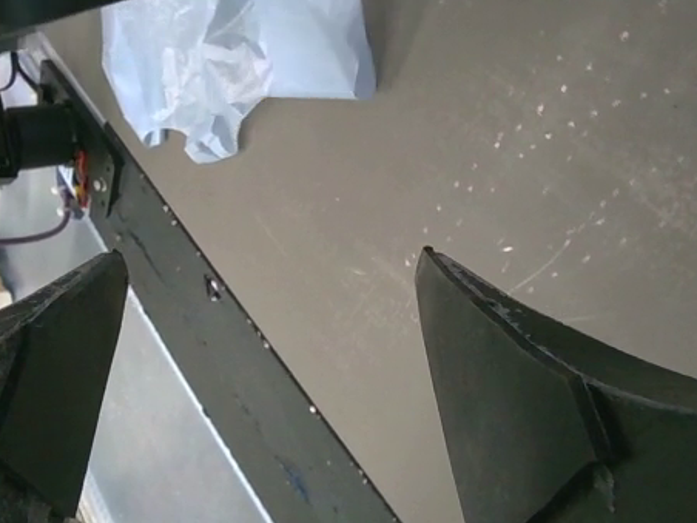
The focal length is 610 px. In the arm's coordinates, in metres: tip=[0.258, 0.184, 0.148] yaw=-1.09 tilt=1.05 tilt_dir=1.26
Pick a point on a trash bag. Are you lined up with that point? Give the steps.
Trash bag: at (195, 53)
Spot straight below the gripper: (546, 190)
Gap right in the picture ≈ -0.232 m
Gap up in the picture ≈ 0.051 m
Picture right, in the arm's axes = (cos(yaw), sin(yaw)) = (cos(-1.09), sin(-1.09)) = (0.462, -0.887)
Picture up, in the arm's axes = (-sin(yaw), cos(yaw)) = (0.887, 0.462)
Move = gap right · picture right + gap up · picture up = -0.232 · (0.462, -0.887) + 0.051 · (0.887, 0.462) = (-0.062, 0.229) m
Goal = tip + move = (0.258, 0.184) + (-0.062, 0.229) = (0.196, 0.413) m
Length of the move = √((-0.062)² + 0.229²) = 0.237 m
Lined up (within 0.02 m)? 0.237 ≥ 0.02, so no
